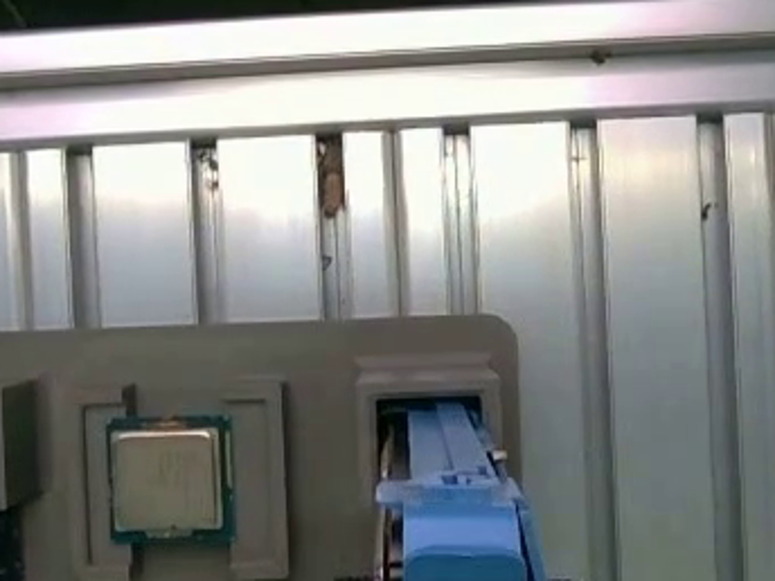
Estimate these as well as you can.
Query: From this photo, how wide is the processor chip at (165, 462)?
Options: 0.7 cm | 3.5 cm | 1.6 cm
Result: 3.5 cm
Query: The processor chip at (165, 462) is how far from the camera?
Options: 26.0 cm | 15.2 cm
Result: 26.0 cm
